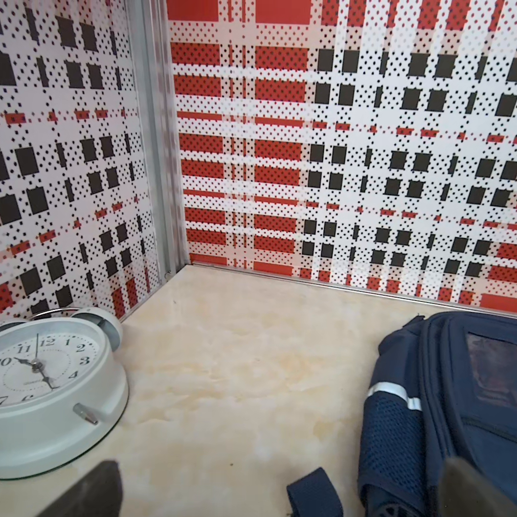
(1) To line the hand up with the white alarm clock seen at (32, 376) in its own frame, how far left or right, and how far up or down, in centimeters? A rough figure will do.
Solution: It's 18 cm to the left and 8 cm down.
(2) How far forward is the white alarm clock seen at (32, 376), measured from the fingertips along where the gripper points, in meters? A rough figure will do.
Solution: 0.13 m from the fingertips.
